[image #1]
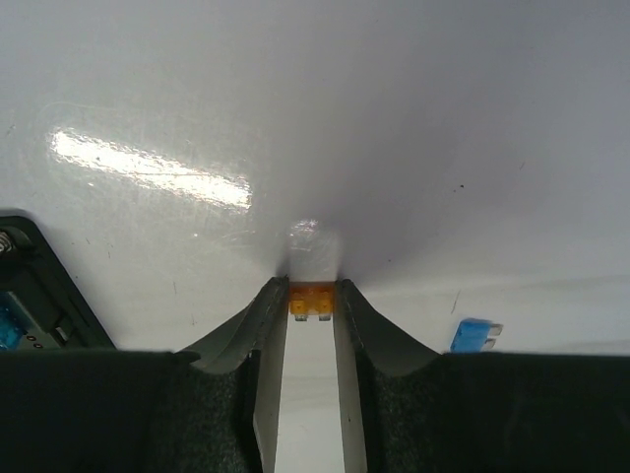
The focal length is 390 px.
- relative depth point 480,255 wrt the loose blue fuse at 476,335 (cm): -2.4
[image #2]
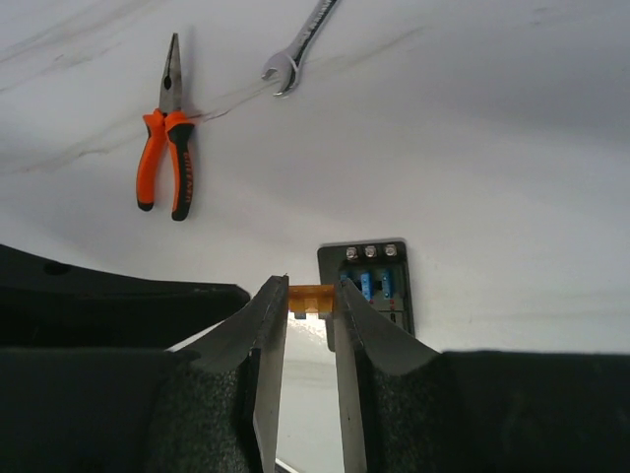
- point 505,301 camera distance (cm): 25.9
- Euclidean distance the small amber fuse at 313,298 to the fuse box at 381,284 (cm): 13.5
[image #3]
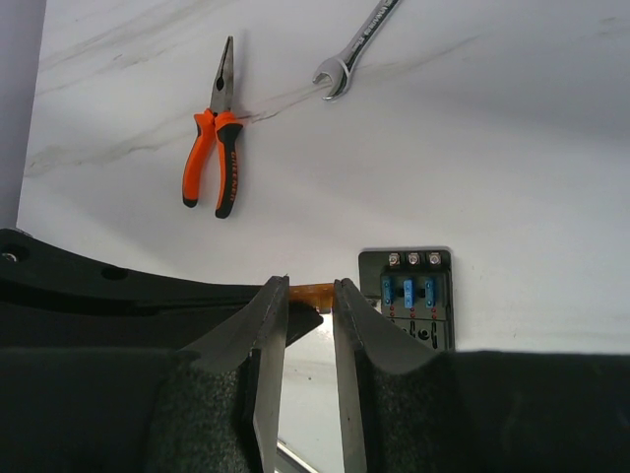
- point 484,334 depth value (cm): 27.2
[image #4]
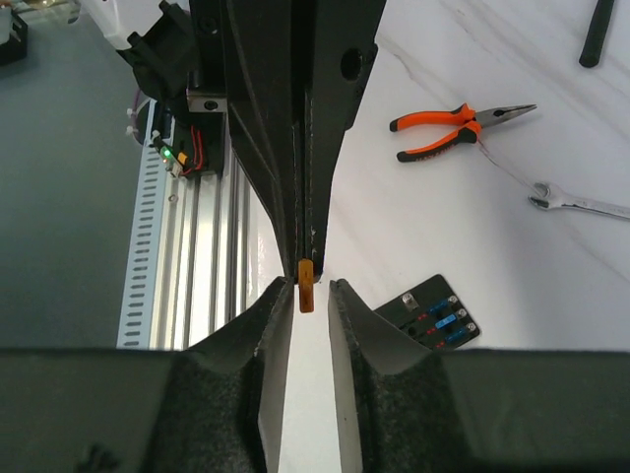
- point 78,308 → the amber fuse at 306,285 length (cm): 43.3
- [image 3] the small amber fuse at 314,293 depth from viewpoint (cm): 15.3
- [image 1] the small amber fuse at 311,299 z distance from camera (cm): 15.0
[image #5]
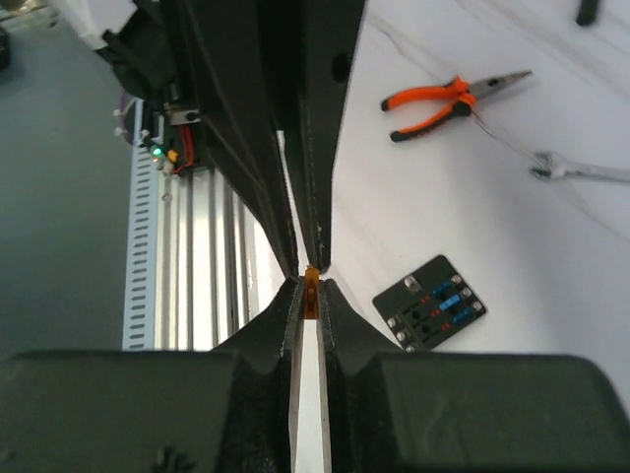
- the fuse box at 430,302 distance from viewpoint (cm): 35.8
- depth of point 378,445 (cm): 3.2
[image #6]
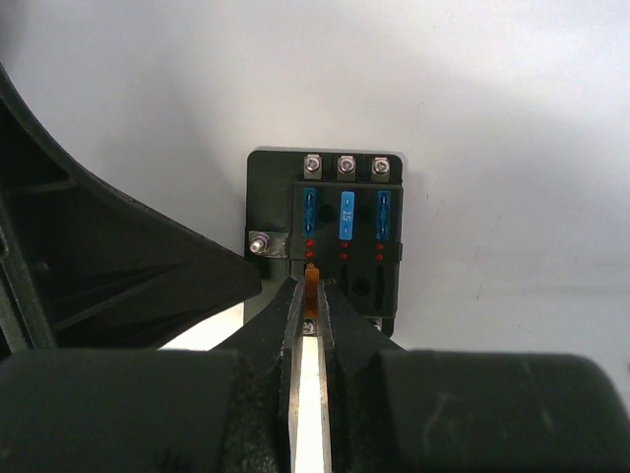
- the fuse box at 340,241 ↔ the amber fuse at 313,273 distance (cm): 2.3
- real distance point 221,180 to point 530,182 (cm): 14.3
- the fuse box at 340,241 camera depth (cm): 16.5
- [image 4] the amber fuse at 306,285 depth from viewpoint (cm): 14.9
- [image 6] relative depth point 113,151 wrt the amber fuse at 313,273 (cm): 3.8
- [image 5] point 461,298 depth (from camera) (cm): 35.2
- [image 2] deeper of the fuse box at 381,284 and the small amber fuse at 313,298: fuse box
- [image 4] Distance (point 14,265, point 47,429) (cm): 61.6
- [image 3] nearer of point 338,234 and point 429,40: point 429,40
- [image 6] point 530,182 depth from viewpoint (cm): 17.5
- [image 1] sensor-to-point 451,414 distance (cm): 3.1
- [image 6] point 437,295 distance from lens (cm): 18.2
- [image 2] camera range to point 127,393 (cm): 3.1
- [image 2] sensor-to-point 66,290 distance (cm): 15.3
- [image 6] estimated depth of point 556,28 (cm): 16.9
